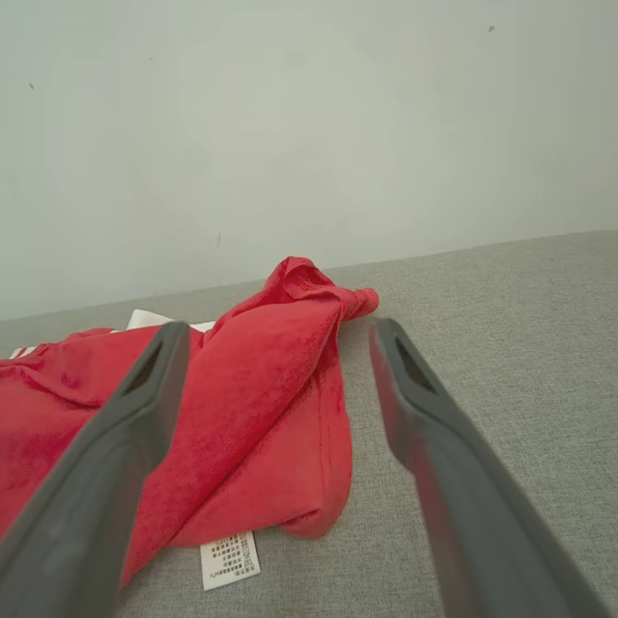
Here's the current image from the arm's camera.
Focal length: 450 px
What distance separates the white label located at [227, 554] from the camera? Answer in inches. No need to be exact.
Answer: The scene depth at the white label located at [227, 554] is 8 inches.
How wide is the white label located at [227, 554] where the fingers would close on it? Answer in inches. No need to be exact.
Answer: Measured across, the white label located at [227, 554] comes to 1 inch.
